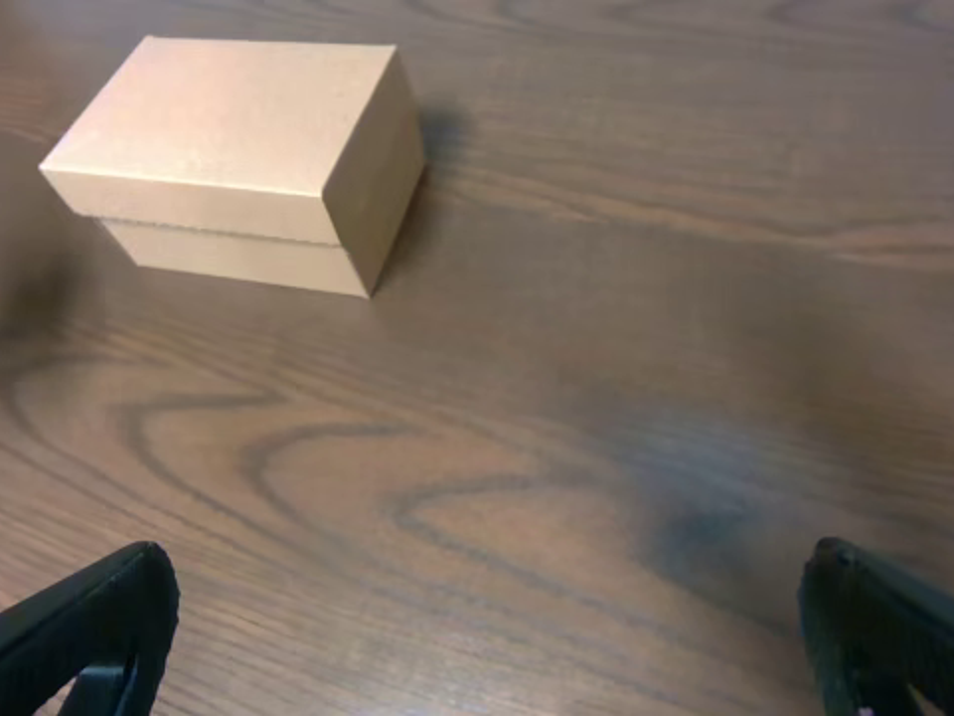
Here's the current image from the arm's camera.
1. Work out how far the container at (239, 160) is from the lid at (231, 120).
1. 17.6 cm
2. 6.4 cm
3. 10.6 cm
4. 3.9 cm
4. 3.9 cm
2. Would the container at (239, 160) make it through a 9 cm-wide passage?
1. Yes
2. No
2. No
3. Quick question, how long is the container at (239, 160)?
1. 33.7 cm
2. 22.6 cm
3. 50.2 cm
4. 74.9 cm
2. 22.6 cm
